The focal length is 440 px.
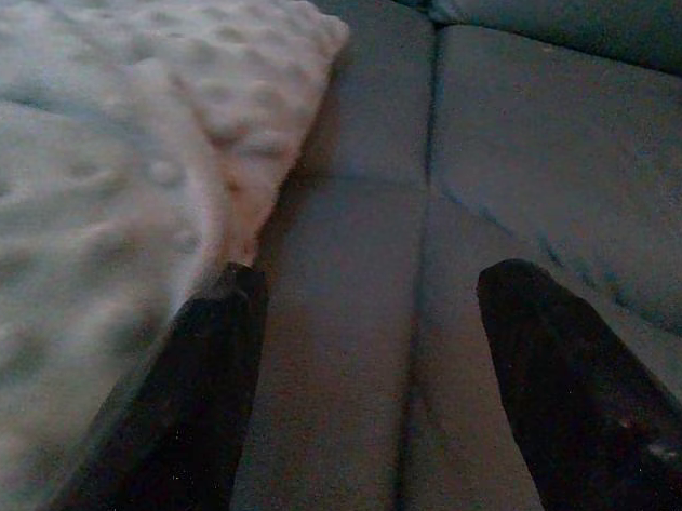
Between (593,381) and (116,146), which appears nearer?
(593,381)

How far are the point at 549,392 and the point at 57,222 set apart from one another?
0.10m

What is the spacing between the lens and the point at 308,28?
24.2 centimetres

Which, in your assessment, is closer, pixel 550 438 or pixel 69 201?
pixel 550 438

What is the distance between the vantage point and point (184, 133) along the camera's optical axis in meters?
0.11

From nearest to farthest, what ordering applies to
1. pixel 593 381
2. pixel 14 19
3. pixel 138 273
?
1. pixel 593 381
2. pixel 138 273
3. pixel 14 19

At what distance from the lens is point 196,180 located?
0.11 meters

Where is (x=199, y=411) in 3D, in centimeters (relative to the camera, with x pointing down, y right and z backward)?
(2.2, -2.0, -6.2)

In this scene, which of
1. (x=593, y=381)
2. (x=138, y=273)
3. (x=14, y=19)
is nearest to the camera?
(x=593, y=381)

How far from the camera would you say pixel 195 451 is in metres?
0.06

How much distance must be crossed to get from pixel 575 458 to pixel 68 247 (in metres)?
0.10

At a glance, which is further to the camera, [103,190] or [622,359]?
[103,190]

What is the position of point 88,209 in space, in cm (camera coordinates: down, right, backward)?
(-1.0, -5.4, -9.3)

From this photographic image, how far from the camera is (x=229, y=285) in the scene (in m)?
0.09

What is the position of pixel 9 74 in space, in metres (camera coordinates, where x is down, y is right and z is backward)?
(-0.045, -0.083, -0.107)

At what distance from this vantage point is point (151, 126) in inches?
4.32

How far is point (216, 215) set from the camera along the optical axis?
104 mm

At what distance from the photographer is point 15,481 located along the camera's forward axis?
0.225 ft

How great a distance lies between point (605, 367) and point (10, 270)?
0.337 ft

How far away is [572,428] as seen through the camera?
6.4cm

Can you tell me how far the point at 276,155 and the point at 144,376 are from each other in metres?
0.11

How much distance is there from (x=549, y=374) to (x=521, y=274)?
0.02m
